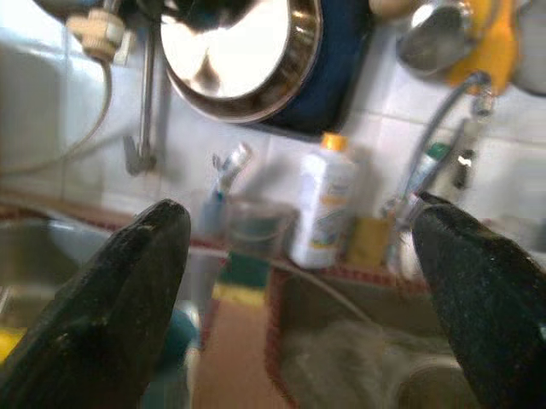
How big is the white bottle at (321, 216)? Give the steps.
Real size: about 22.8 cm
Edge pixels: (314, 267), (334, 133)
Size in pixels = sqrt((334 - 314)^2 + (267 - 133)^2) = 135 px
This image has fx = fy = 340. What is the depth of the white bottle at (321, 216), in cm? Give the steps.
Depth = focal length * real size / size in pixels = 340 * 22.8 / 135 = 57.4 cm
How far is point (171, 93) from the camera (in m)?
0.621
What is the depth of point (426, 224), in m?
0.097
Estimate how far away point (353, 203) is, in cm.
65.6
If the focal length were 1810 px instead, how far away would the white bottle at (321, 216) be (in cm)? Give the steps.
Depth = focal length * real size / size in pixels = 1810 * 22.8 / 135 = 305.7 cm
